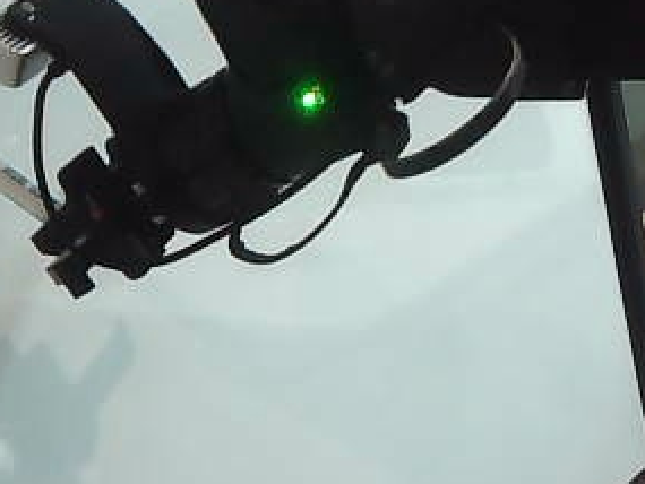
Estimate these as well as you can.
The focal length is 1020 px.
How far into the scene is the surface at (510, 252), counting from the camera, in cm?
89.9
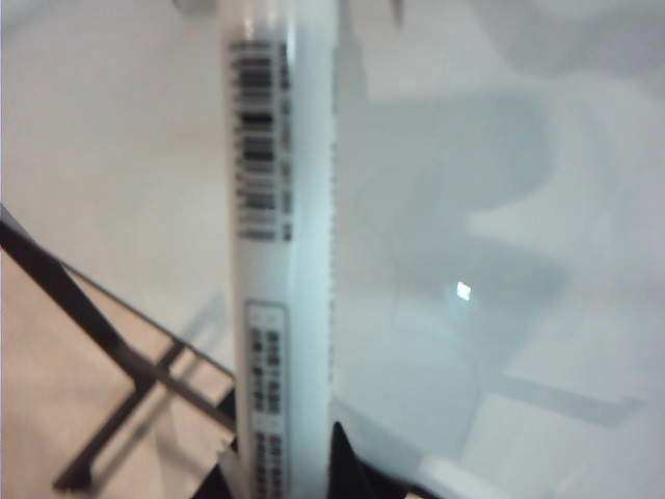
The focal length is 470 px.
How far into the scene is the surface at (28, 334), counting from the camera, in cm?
132.7
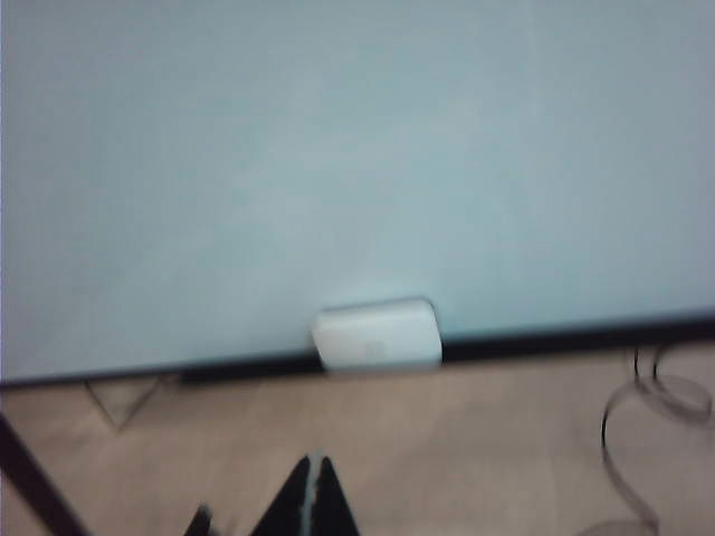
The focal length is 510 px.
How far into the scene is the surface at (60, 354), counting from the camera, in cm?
67.1
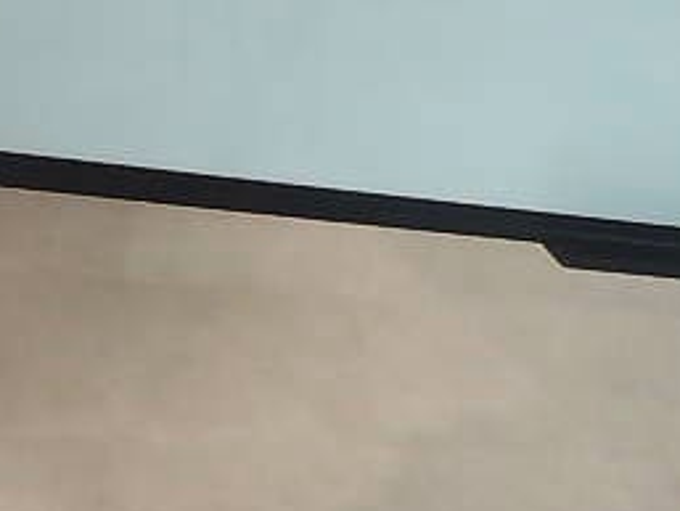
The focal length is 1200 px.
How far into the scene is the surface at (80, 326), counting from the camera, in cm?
154.1
